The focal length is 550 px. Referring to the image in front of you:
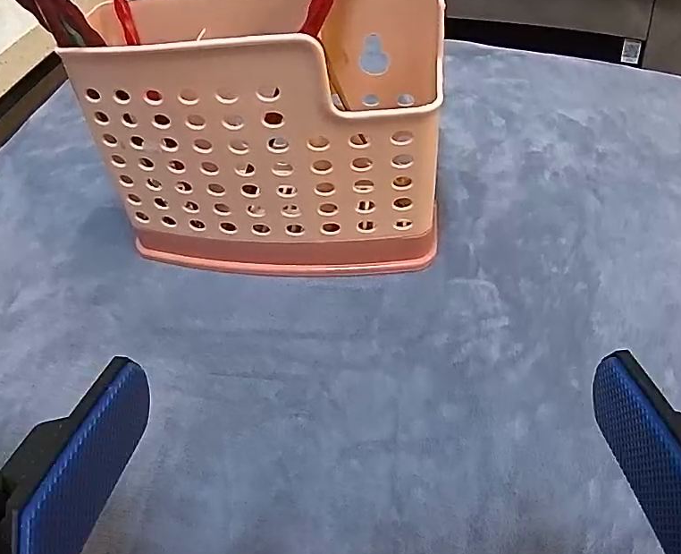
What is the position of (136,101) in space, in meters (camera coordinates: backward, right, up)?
(-0.241, -0.098, 0.080)

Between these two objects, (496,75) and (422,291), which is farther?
(496,75)

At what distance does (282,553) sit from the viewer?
218 mm

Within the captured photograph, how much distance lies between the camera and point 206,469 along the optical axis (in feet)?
0.806

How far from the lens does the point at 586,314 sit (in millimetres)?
279

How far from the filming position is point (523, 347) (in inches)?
10.70

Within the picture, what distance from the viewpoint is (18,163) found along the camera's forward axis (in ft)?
1.368

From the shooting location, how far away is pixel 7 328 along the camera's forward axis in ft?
0.995

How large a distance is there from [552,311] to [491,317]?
35 mm

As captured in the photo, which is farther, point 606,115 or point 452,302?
point 606,115

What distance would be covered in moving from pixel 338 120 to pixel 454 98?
0.713ft

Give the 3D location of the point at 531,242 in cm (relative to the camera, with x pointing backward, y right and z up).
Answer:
(-31.6, 11.3, 1.9)

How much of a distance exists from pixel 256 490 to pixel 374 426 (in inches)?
2.45

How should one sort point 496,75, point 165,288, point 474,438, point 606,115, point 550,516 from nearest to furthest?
point 550,516 → point 474,438 → point 165,288 → point 606,115 → point 496,75

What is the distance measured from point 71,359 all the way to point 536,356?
0.251 metres

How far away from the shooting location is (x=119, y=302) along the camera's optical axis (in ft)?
1.023

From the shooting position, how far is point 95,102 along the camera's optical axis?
0.249 meters

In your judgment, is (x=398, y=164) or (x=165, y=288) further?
(x=165, y=288)

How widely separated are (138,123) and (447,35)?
1.771 ft

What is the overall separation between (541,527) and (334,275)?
175mm

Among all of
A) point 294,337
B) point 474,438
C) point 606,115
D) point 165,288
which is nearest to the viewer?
point 474,438

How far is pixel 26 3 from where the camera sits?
0.683 feet

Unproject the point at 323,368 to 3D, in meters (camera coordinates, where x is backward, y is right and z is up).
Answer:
(-0.277, -0.009, -0.046)
